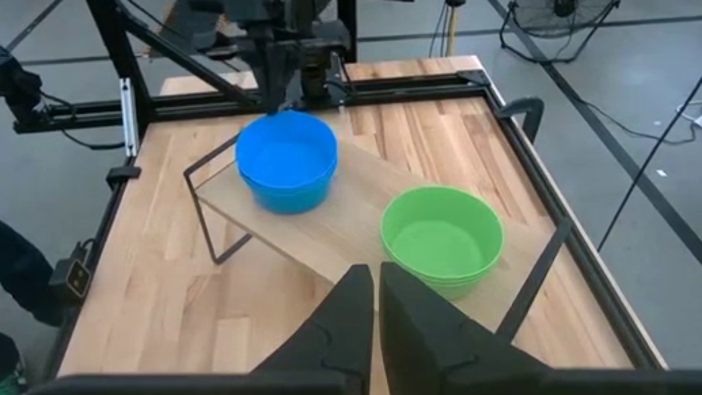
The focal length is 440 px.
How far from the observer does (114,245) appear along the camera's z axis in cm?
69.1

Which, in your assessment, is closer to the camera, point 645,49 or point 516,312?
point 516,312

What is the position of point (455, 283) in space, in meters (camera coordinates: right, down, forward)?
(0.096, 0.079, 0.408)

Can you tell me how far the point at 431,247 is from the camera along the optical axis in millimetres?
470

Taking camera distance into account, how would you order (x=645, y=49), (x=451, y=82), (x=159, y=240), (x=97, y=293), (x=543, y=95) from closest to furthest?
(x=97, y=293)
(x=159, y=240)
(x=451, y=82)
(x=543, y=95)
(x=645, y=49)

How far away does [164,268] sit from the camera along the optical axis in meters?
0.656

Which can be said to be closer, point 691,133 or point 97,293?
point 97,293

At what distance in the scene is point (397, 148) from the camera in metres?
0.849

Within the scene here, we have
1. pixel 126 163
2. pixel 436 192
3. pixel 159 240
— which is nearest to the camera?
pixel 436 192

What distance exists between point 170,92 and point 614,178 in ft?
6.269

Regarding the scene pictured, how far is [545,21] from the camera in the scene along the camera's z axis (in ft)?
9.080

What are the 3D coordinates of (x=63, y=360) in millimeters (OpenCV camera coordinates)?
(-376, 213, 553)

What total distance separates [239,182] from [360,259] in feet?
0.661

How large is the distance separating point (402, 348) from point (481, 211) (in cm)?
40.4

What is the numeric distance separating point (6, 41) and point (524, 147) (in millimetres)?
3718

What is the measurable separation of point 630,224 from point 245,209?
1818 mm

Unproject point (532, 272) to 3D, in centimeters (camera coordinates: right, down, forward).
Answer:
(17.6, 7.3, 43.1)

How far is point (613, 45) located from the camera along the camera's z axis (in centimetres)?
293.0

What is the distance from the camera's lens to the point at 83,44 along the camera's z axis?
10.020 ft

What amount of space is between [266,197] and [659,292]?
165.2 cm

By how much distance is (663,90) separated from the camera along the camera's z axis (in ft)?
8.328

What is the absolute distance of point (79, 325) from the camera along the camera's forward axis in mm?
589

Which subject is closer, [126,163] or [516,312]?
[516,312]
